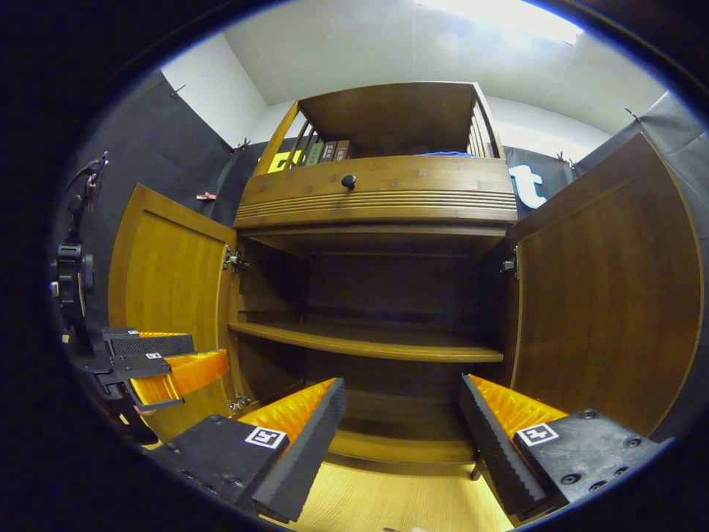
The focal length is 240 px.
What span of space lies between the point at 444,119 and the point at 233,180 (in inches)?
40.03

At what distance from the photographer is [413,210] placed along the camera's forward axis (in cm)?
35.4

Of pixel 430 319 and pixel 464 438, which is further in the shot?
pixel 430 319

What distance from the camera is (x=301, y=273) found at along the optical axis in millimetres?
725

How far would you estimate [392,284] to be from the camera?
0.671 m

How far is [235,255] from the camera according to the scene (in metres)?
0.465

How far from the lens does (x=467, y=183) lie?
1.107 ft

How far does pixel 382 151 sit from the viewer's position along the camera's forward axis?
84.9cm

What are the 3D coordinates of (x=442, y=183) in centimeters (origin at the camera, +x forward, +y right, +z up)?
(35.2, 14.0, 15.8)

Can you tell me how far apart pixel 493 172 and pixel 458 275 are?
1.231ft

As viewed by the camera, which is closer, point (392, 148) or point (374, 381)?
point (374, 381)

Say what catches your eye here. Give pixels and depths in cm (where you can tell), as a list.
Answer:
- bare shelf (369, 343)
- brown wooden shoe cabinet (377, 196): 38.1 cm
- small dark knob (348, 180): 38.6 cm

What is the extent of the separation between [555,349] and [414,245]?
358 mm

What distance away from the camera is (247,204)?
469 millimetres

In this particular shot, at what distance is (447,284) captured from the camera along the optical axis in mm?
628

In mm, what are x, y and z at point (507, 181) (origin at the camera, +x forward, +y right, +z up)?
(316, 250, 169)

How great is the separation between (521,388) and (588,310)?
0.173 meters

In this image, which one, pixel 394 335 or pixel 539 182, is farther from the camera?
pixel 539 182
